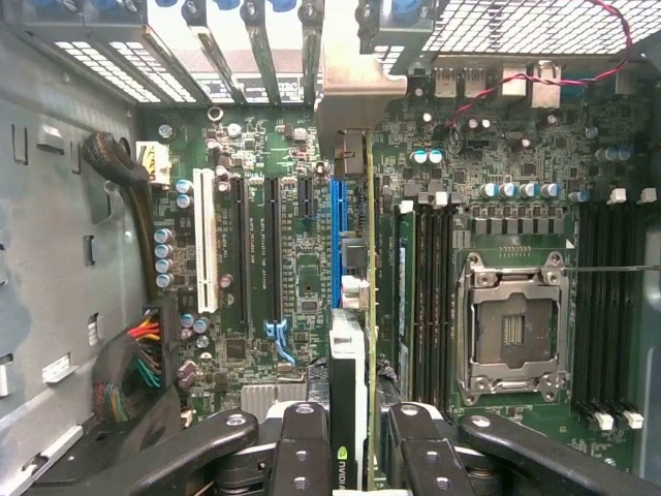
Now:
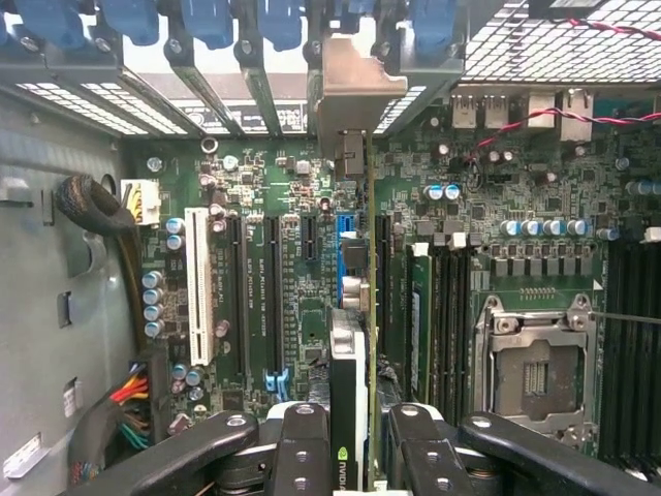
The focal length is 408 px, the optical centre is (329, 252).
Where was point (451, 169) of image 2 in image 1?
[435, 137]
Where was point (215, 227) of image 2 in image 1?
[220, 187]
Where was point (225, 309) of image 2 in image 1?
[229, 264]
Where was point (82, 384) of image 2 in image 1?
[103, 319]
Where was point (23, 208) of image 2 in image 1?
[56, 154]
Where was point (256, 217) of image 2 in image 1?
[257, 179]
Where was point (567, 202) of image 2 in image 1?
[541, 167]
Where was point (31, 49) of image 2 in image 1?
[71, 9]
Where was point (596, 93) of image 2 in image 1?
[563, 65]
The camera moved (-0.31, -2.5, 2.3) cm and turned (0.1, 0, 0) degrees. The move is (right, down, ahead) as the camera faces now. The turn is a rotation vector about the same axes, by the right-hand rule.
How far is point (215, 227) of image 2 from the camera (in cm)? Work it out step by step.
In image 1: (220, 187)
Lens distortion: small
Without the rotation = (220, 187) rotated by (-0.1, 0, 0) degrees = (220, 188)
Shift in y = 188 - 227 = -39 px
Pixels from centre = 188 - 252 = -64 px
Depth = (focal length * move down - pixels from centre * move ahead) / shift = (408 * (-2.5) - (-64) * 2.3) / (-39) = (-1020 - (-147.2)) / (-39) = -872.8 / (-39) = 22.4 cm
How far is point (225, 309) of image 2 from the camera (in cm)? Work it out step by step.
In image 1: (229, 264)
Lens distortion: small
Without the rotation = (229, 264) rotated by (-0.1, 0, 0) degrees = (229, 265)
Shift in y = 265 - 309 = -44 px
Pixels from centre = 265 - 252 = 13 px
Depth = (focal length * move down - pixels from centre * move ahead) / shift = (408 * (-2.5) - 13 * 2.3) / (-44) = (-1020 - 29.9) / (-44) = -1049.9 / (-44) = 23.9 cm
